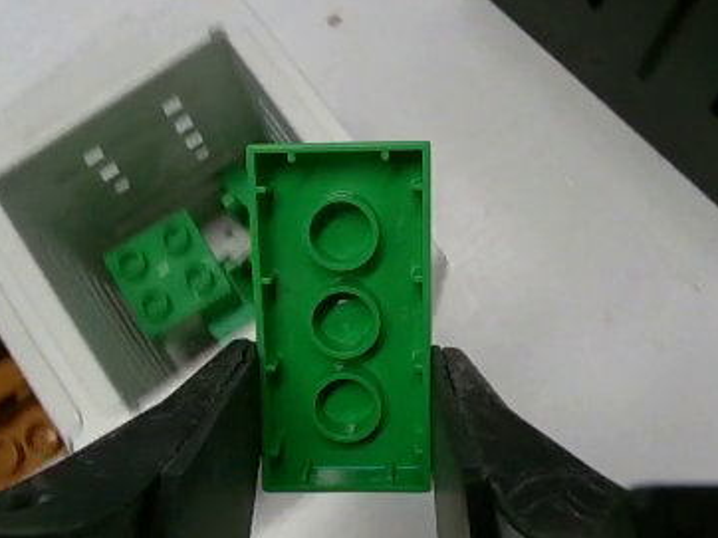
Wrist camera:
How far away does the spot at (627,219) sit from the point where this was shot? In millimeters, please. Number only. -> 331
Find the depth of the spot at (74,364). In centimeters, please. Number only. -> 19.3
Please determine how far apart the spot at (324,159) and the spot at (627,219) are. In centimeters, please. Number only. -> 22.8
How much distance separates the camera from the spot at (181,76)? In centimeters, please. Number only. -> 22.0
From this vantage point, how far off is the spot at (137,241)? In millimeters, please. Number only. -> 257
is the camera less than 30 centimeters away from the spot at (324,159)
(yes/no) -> yes
